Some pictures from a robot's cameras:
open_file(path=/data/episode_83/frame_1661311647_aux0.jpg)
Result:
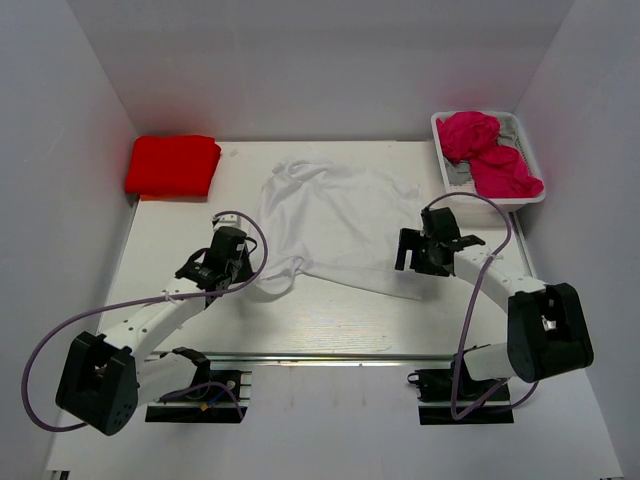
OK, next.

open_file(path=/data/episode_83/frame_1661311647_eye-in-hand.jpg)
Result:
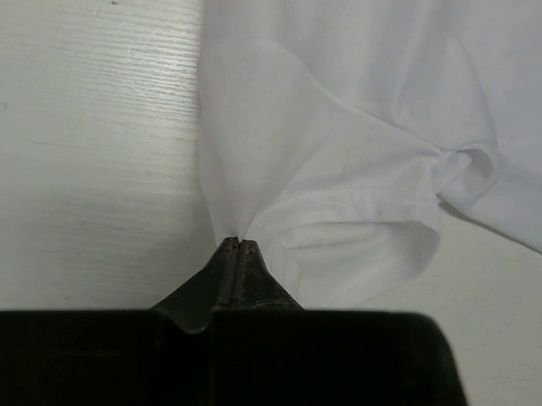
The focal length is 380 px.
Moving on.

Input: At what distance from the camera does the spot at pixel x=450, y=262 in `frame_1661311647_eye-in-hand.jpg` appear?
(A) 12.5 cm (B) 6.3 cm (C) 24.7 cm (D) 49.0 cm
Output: (C)
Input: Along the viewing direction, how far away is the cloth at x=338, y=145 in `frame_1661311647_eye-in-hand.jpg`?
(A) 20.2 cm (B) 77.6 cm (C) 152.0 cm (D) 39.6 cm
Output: (A)
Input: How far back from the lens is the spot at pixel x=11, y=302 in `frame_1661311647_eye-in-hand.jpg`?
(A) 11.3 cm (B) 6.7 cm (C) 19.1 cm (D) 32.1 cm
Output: (C)
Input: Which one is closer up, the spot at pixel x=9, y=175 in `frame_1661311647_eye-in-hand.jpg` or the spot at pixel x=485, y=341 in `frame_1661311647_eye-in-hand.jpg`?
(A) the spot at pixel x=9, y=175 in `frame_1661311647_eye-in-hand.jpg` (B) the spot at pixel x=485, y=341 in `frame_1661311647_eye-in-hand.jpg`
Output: (A)
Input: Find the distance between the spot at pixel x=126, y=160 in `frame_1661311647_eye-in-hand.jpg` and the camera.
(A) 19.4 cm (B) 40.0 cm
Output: (A)
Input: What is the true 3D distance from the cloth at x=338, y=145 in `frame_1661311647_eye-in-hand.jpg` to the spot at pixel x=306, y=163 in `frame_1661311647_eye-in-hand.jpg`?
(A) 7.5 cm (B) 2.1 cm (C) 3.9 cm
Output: (B)
